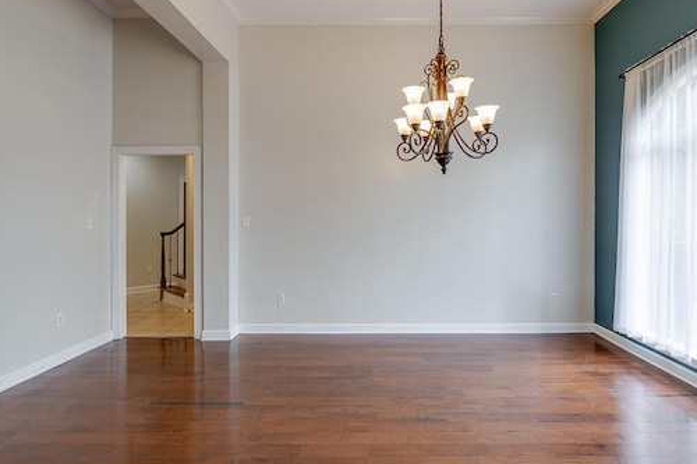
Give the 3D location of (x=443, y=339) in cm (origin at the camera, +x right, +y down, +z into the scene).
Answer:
(106, 118, 505)

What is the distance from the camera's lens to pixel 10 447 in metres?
2.89

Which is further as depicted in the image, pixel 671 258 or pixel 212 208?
pixel 212 208

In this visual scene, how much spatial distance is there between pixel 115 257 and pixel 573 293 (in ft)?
17.1

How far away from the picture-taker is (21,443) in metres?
2.94

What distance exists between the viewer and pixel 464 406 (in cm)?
329

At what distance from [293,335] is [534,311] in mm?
2788

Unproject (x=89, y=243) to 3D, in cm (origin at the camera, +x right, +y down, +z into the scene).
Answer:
(-268, 11, 495)

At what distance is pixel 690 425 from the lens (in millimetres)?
2907

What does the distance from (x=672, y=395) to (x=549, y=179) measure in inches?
100

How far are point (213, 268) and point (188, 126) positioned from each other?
63.8 inches

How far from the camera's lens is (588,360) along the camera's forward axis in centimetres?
424

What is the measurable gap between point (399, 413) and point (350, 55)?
12.7 feet

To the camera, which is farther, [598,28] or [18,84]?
[598,28]

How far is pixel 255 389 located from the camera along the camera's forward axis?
3.71 meters

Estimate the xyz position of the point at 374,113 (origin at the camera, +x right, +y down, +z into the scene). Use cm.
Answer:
(30, -137, 523)

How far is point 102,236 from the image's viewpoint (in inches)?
203

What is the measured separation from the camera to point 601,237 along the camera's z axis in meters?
4.99

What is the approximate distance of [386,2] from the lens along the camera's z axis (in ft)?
15.6

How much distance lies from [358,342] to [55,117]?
3665 mm

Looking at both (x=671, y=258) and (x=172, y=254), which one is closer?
(x=671, y=258)

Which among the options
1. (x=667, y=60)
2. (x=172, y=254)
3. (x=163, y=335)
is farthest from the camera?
(x=172, y=254)

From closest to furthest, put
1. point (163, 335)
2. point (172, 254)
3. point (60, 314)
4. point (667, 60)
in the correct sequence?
point (667, 60) → point (60, 314) → point (163, 335) → point (172, 254)
